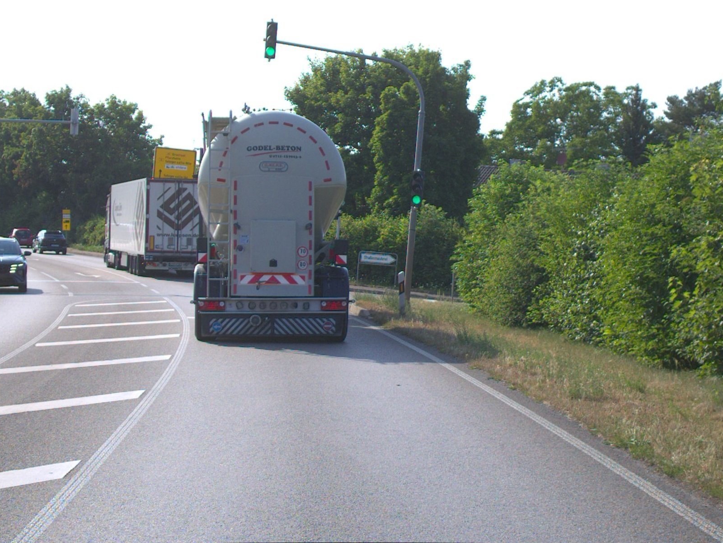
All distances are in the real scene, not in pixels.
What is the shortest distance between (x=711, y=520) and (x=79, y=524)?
143 inches

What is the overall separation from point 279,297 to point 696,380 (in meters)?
10.0

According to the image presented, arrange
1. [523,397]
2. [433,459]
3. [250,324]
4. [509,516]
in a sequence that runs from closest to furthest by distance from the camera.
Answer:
1. [509,516]
2. [433,459]
3. [523,397]
4. [250,324]

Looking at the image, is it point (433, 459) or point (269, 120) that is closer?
point (433, 459)

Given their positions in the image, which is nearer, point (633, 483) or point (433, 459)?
point (633, 483)

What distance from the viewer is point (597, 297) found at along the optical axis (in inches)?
1010

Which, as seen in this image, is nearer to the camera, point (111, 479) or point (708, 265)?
point (111, 479)

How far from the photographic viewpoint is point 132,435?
12517 mm

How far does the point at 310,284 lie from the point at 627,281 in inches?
203

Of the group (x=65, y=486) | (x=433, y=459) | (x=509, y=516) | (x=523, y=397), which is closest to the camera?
(x=509, y=516)

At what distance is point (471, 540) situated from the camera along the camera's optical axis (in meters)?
8.25

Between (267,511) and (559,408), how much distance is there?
264 inches

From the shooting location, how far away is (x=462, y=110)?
6480cm

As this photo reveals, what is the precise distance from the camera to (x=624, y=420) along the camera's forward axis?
13656mm

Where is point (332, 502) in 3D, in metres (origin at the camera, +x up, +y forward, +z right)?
(-1.39, 9.43, -0.17)

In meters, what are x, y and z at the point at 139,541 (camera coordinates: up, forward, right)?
(-1.40, 8.06, -1.16)

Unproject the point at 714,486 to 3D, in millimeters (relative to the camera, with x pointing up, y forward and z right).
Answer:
(-1371, 10010, 2270)

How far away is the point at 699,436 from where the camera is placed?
12.4m

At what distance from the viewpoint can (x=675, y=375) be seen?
1941 centimetres

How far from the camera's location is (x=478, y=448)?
40.4 ft

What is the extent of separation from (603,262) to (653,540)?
57.4ft

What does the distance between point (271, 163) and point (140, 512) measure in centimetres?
1614

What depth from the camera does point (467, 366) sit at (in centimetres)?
2078
